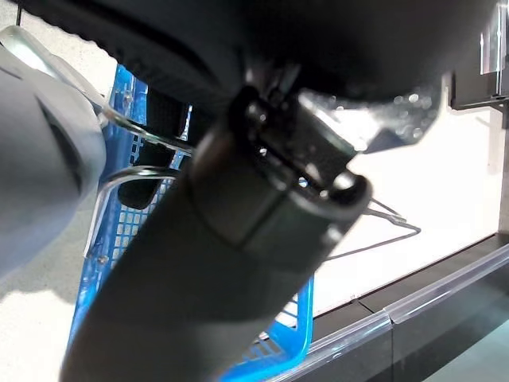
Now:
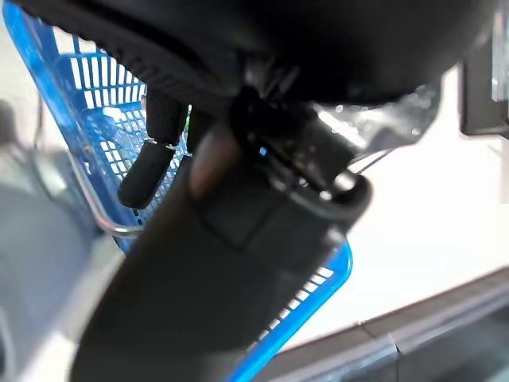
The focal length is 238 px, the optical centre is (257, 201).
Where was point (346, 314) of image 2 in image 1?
[345, 291]
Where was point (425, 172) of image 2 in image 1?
[415, 151]
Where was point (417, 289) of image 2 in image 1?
[410, 261]
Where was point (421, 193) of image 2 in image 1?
[412, 172]
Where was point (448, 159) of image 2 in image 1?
[438, 135]
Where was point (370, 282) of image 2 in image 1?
[365, 259]
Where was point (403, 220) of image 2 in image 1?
[395, 199]
